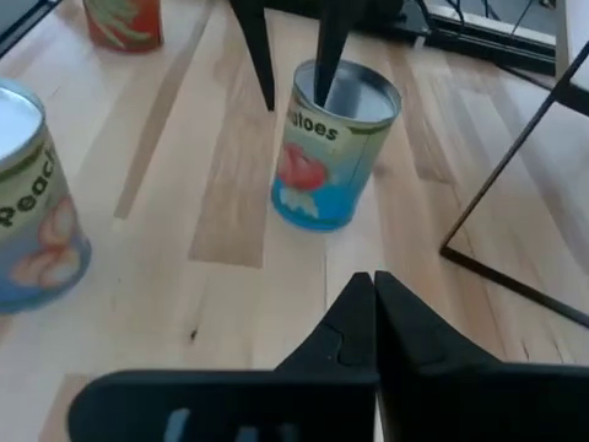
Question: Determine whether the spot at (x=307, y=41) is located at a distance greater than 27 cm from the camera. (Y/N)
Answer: Y.

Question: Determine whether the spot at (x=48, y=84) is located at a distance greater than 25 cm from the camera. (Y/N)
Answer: Y.

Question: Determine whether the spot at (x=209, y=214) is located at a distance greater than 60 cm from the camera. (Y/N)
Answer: N.

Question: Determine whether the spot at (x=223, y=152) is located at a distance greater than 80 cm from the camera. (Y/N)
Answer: N.

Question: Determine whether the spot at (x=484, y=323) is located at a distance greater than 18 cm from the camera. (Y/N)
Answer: Y.

